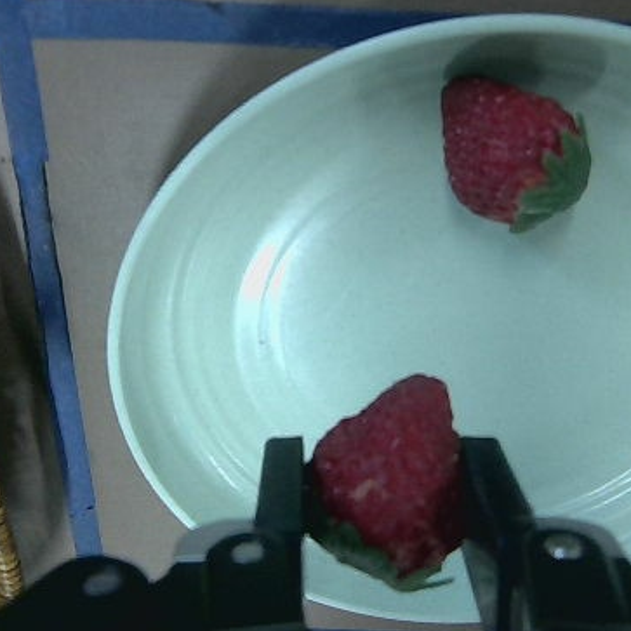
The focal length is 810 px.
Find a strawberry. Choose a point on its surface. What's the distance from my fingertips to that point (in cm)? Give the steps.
Where the fingertips would meet: pixel (385, 481), depth: about 15.9 cm
Strawberry: pixel (515, 148), depth: about 17.6 cm
Forward = object depth - fingertip depth = 17.6 - 15.9 = 1.7 cm
Right of the fingertips: about 2.9 cm
Down from the fingertips: about -6.8 cm
Straight-line distance = sqrt(forward^2 + right^2 + down^2) = sqrt(1.7^2 + 2.9^2 + (-6.8)^2) = 7.6 cm
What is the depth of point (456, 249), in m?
0.216
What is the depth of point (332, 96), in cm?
18.1
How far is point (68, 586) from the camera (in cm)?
10.3
